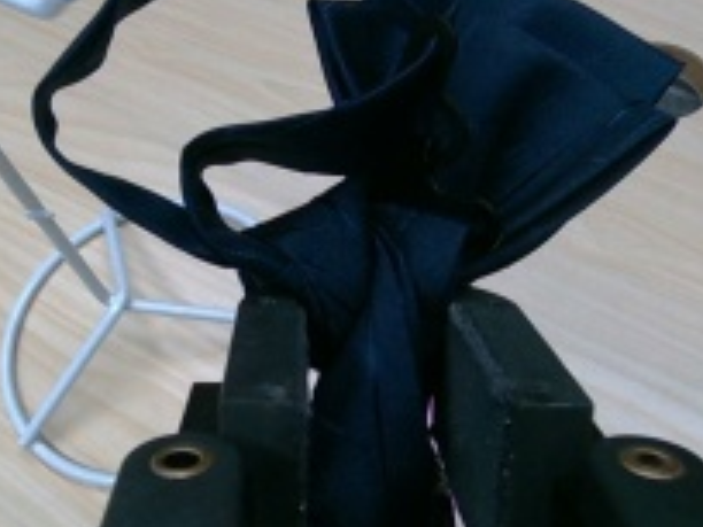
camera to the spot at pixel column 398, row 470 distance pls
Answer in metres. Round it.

It's about 0.10 m away.

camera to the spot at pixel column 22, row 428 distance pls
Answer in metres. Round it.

It's about 0.29 m away.

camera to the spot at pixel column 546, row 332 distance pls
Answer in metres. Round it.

It's about 0.30 m away.

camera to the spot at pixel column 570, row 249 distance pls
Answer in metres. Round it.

It's about 0.32 m away.

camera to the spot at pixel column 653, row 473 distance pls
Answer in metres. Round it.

It's about 0.07 m away.

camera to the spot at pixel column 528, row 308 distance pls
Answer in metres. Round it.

It's about 0.31 m away.

